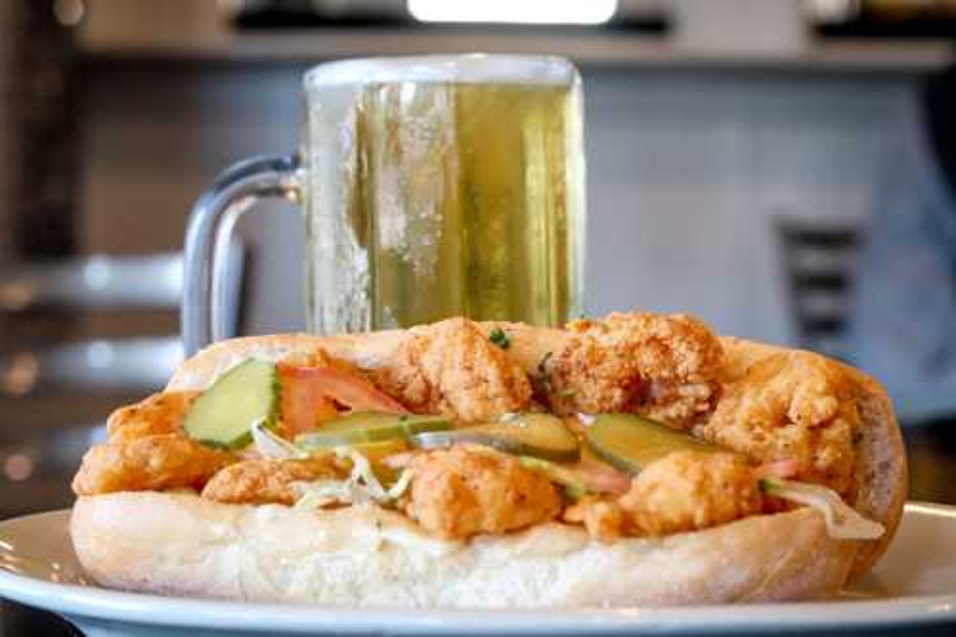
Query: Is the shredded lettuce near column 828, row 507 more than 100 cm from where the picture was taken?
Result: no
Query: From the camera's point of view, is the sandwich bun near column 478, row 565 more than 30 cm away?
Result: yes
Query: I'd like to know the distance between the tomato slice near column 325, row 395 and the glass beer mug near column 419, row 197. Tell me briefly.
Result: Just about 16.8 cm.
